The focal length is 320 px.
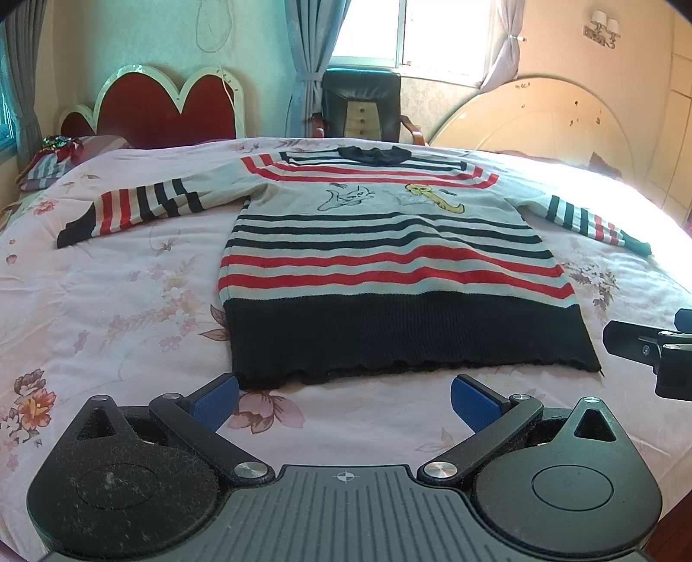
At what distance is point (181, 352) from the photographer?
24.9cm

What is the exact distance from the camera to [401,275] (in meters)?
0.334

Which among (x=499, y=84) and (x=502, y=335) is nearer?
(x=502, y=335)

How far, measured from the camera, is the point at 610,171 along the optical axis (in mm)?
1763

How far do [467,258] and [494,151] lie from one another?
1.897 metres

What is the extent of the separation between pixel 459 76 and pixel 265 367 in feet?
6.759

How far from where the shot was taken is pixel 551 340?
270mm

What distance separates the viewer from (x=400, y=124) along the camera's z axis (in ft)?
5.318

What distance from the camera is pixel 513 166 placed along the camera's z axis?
0.691 m

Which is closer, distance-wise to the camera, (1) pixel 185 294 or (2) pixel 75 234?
(1) pixel 185 294

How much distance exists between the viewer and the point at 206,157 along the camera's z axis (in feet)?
2.030

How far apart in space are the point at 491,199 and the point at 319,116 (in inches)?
55.06

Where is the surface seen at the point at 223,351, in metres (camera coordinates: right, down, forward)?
(-0.102, 0.043, 0.255)

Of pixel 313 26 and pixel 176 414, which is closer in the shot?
pixel 176 414

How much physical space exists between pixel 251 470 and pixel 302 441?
6.02 inches

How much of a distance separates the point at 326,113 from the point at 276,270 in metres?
1.563

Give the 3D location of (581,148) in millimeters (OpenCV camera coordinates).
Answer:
(1714, -1105, 1707)

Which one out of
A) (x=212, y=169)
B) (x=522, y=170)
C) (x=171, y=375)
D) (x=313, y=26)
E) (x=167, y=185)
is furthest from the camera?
(x=313, y=26)

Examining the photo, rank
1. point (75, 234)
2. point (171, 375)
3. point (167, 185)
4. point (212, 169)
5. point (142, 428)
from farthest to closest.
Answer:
point (212, 169) → point (167, 185) → point (75, 234) → point (171, 375) → point (142, 428)

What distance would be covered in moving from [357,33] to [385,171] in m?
1.525

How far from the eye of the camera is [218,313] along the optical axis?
0.943 ft

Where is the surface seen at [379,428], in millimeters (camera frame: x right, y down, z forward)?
(23, 90, 213)

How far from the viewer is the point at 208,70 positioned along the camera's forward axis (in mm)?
1350
